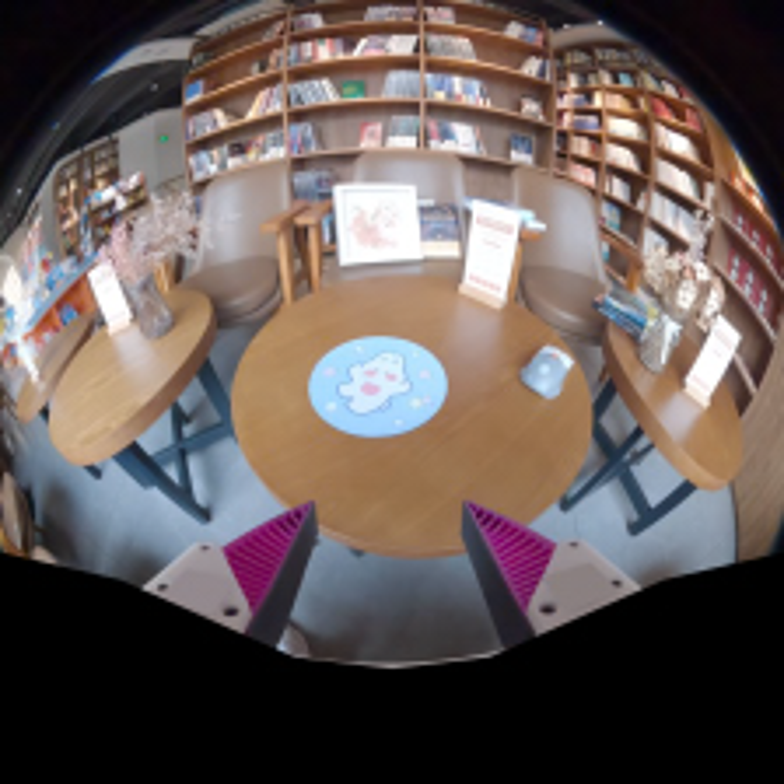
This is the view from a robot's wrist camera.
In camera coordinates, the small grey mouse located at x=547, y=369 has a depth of 0.42 meters.
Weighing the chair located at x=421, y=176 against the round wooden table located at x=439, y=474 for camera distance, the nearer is the round wooden table.
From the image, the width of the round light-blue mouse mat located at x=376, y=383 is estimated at 0.20 meters.
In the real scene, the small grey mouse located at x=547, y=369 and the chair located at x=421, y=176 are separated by 0.95 meters, point to point.
